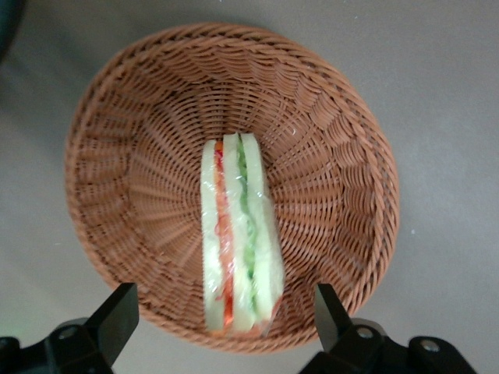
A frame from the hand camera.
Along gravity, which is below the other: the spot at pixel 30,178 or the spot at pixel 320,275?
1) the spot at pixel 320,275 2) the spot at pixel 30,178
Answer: 2)
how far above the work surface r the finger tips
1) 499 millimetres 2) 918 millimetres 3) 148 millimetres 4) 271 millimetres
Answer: 3)
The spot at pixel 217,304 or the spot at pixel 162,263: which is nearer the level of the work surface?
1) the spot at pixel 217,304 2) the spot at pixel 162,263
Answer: 2)
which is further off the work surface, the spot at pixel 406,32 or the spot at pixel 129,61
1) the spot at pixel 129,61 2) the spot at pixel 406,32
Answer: 1)
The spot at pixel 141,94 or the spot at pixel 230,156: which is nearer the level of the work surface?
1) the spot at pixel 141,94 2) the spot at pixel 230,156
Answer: 1)
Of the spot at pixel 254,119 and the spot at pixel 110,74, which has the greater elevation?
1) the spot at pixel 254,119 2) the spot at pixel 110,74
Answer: 2)
